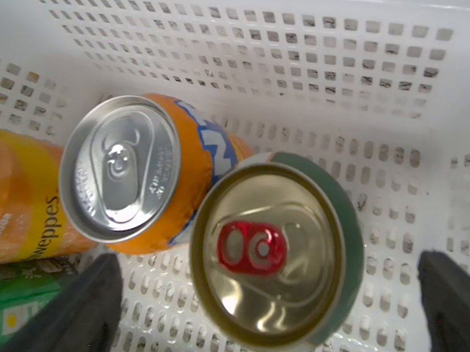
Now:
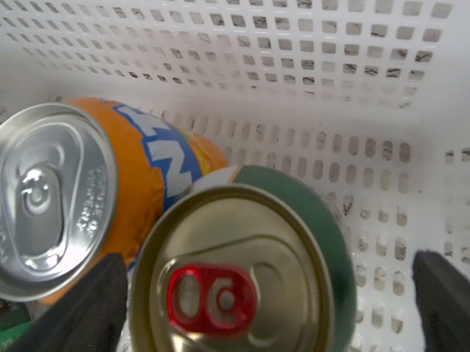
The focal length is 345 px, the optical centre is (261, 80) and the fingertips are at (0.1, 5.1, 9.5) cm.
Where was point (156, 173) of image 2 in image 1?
[207, 155]
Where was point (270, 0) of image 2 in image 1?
[301, 20]
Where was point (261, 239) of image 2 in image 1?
[290, 206]
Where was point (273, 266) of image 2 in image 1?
[299, 225]
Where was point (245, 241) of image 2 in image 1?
[278, 207]
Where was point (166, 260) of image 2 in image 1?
[216, 218]
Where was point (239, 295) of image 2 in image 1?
[273, 245]
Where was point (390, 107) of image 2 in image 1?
[402, 117]
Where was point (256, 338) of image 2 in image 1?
[286, 278]
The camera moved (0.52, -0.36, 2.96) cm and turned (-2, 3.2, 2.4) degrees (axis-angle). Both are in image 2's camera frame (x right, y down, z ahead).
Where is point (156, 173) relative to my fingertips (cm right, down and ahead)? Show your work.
In image 1: (207, 155)
Lens distortion: small
With the camera's turn undone = (207, 155) rotated by (2, -3.2, -2.4) degrees = (190, 146)
Disparity in x = 190 - 156 = 34 px
Pixels from centre = 190 - 261 = -71 px
Depth = (focal length * move right - pixels from centre * move ahead) / disparity = (345 * 0.52 - (-71) * 2.96) / 34 = (179.4 - (-210.16)) / 34 = 389.56 / 34 = 11.5 cm
Right of the camera ≈ -3.5 cm
Down from the camera ≈ 2.9 cm
Offset = (right, down, depth) - fingertips = (-3.5, 2.9, 11.5) - (0.1, 5.1, 9.5) = (-3.6, -2.2, 2.0) cm
Between the fingers? no
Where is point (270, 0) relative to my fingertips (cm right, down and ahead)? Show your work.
In image 1: (301, 20)
Lens distortion: small
With the camera's turn undone = (301, 20) rotated by (2, -3.2, -2.4) degrees = (279, 7)
Disparity in x = 279 - 270 = 9 px, too small to triangulate
Estimated depth ≈ 14.6 cm
Right of the camera ≈ 0.4 cm
Down from the camera ≈ -3.2 cm
Offset = (right, down, depth) - fingertips = (0.4, -3.2, 14.6) - (0.1, 5.1, 9.5) = (0.3, -8.3, 5.1) cm
Between the fingers? no
